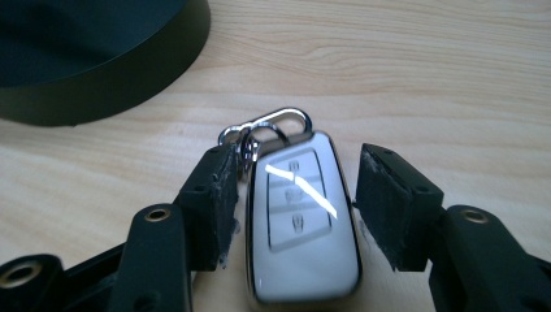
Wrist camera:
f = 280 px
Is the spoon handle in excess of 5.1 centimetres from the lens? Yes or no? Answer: not in view
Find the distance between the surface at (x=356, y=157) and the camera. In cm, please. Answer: 13.1
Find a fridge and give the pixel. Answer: can't see any fridge
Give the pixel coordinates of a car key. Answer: (x=302, y=228)
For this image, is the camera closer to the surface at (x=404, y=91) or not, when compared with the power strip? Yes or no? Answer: not in frame
